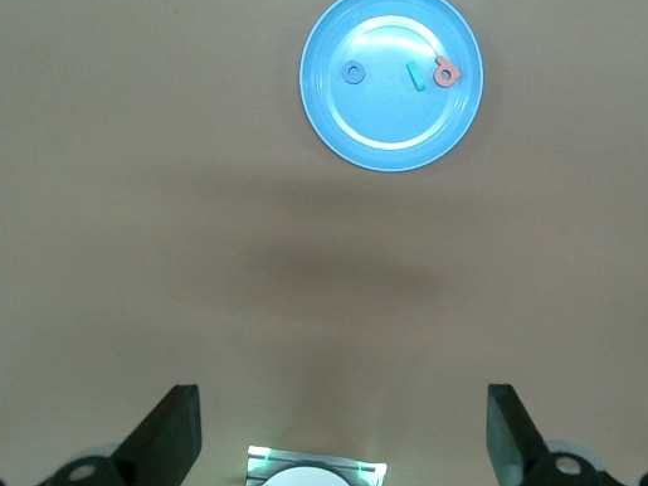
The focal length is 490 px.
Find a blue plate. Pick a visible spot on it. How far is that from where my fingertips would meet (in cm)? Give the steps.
Where the fingertips would meet: pixel (345, 395), depth ≈ 16.4 cm
Blue plate: pixel (376, 103), depth ≈ 54.7 cm
Ahead = object depth − fingertip depth = 54.7 − 16.4 = 38.3 cm
Right of the fingertips ≈ 1.1 cm
Down from the fingertips ≈ -18.2 cm
Straight-line distance = √(ahead² + right² + down²) = √(38.3² + 1.1² + (-18.2)²) = 42.4 cm
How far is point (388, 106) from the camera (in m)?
0.548
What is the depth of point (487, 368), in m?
0.647
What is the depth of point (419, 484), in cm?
69.6
